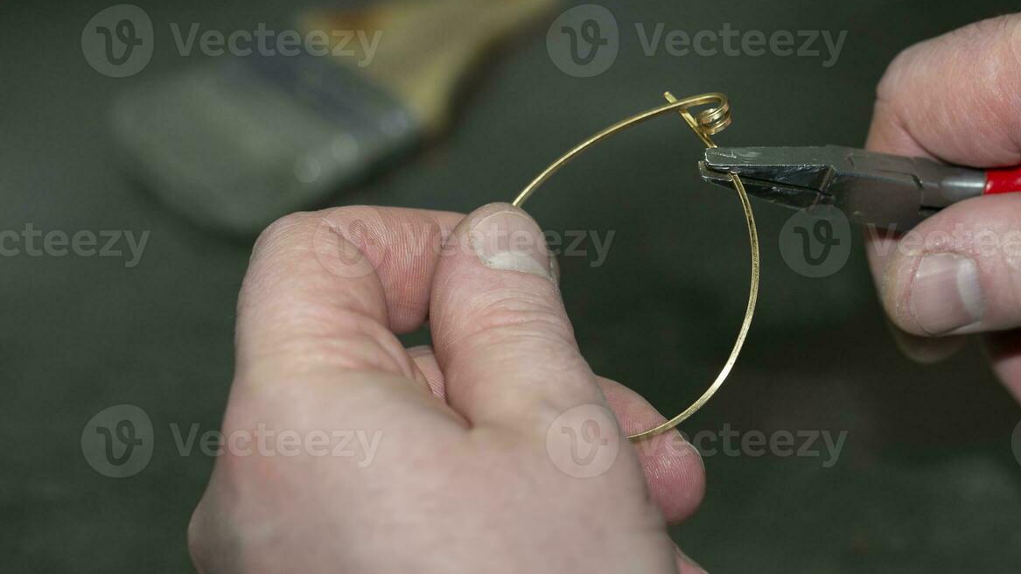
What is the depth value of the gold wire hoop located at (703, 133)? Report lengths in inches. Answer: 13.1in
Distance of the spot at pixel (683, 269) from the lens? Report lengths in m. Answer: 0.429m
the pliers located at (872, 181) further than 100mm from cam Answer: yes
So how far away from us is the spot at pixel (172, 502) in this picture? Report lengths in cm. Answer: 38.6cm
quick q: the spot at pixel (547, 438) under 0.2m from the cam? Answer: no
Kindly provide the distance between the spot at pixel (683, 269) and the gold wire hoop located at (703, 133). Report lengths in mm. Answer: 101mm
